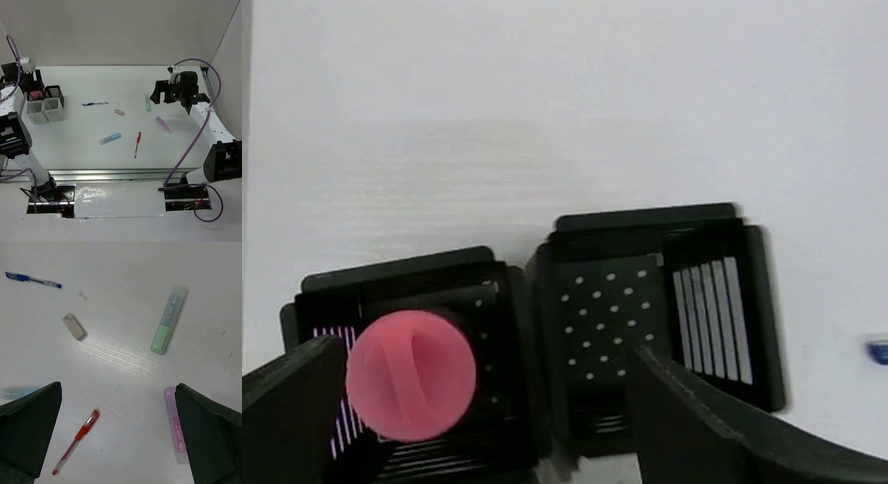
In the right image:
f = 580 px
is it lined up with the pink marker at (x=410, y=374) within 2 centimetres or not nope
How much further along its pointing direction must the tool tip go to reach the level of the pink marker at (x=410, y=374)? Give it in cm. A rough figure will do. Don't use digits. one centimetre
